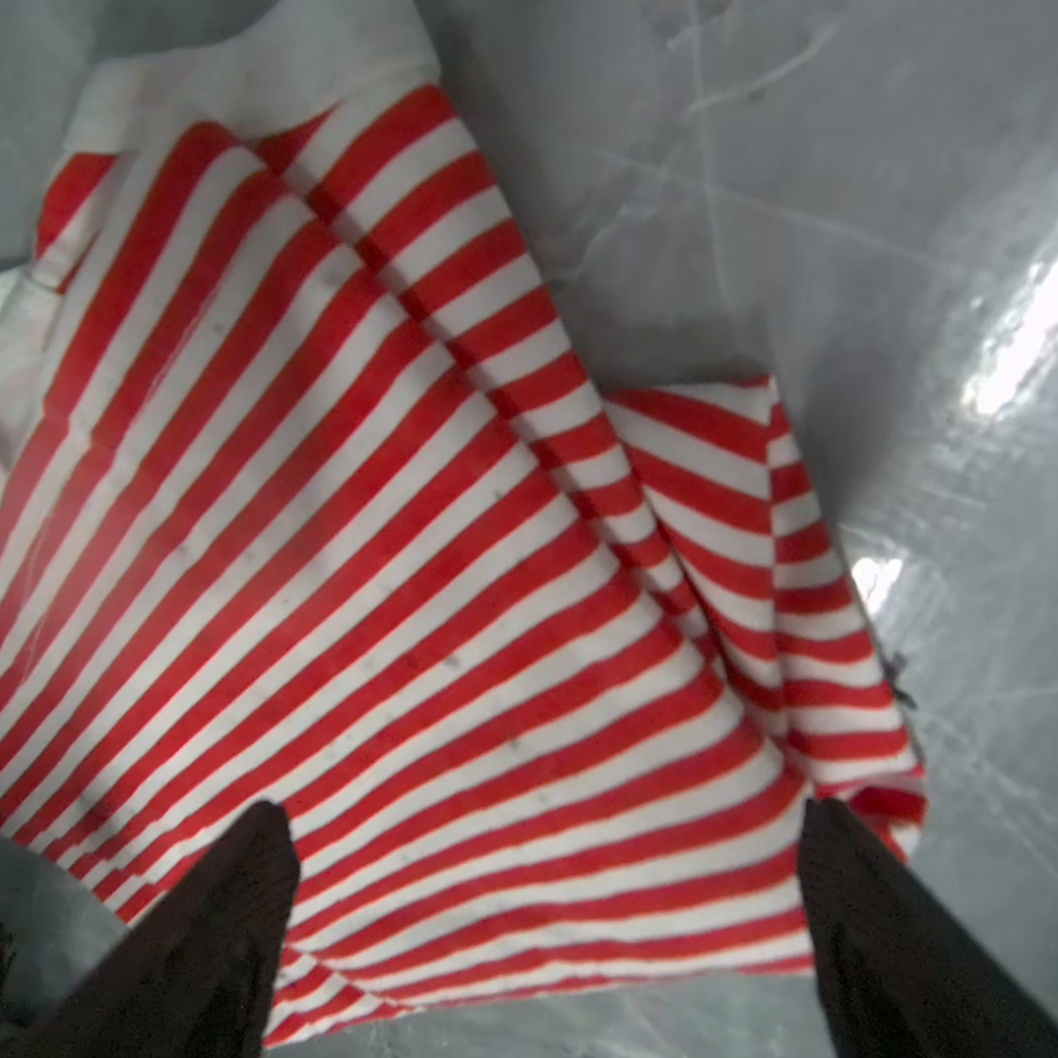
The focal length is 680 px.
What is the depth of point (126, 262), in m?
0.110
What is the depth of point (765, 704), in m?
0.114
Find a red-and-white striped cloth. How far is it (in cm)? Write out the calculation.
Pixel: (268, 534)
Edge pixels: (108, 66), (506, 996)
Apparent span = √((506 − 108)² + (996 − 66)²) = 1012 px
Real span ≈ 18.0 cm
Distance = focal length × real span ÷ apparent span = 680 × 18.0 ÷ 1012 = 12.1 cm
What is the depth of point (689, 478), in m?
0.103
